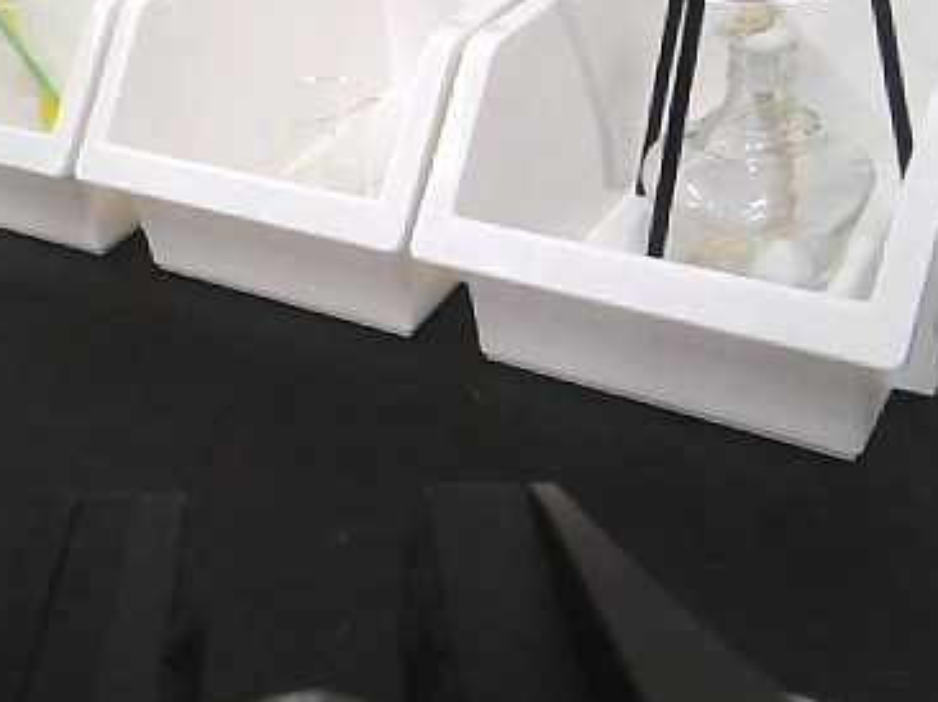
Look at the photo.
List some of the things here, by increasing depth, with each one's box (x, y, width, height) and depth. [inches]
- clear glass flask: [664, 5, 210, 285]; 17.7 in
- clear glass beaker: [261, 72, 123, 125]; 24.5 in

